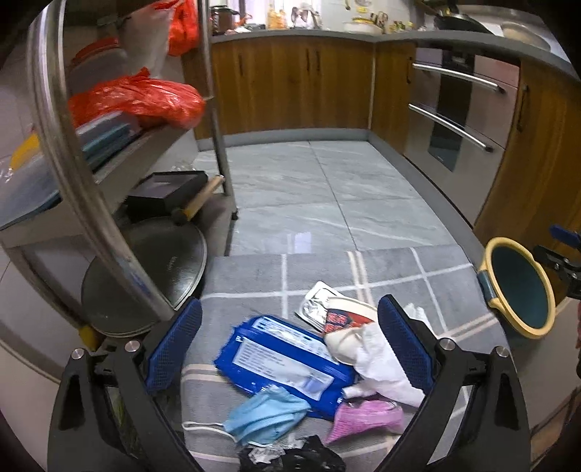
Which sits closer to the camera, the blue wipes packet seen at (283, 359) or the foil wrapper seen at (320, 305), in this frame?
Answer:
the blue wipes packet
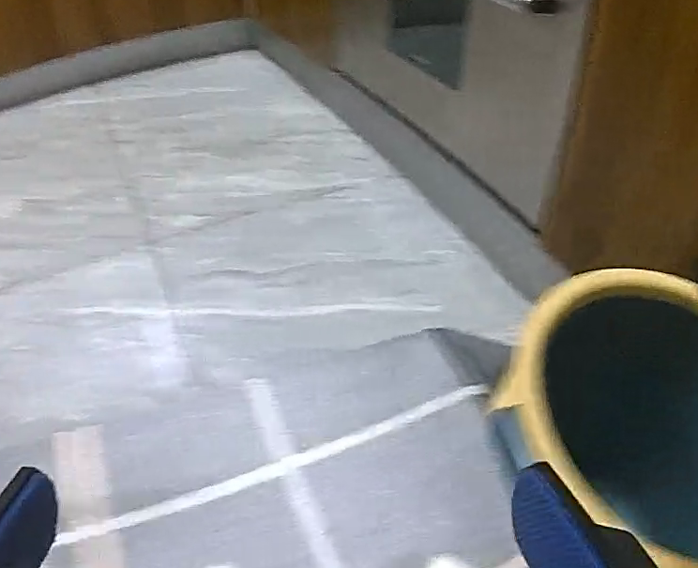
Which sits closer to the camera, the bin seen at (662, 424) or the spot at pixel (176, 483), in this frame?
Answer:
the spot at pixel (176, 483)
